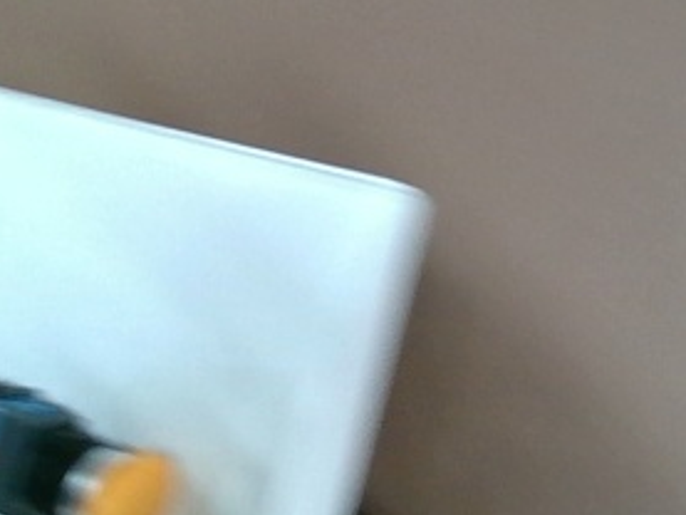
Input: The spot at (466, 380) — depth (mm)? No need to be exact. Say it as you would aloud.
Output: Five hundred twelve millimetres.
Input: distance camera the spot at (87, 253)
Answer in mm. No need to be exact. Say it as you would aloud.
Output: Three hundred forty-seven millimetres.
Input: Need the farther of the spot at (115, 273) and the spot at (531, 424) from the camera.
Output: The spot at (531, 424).
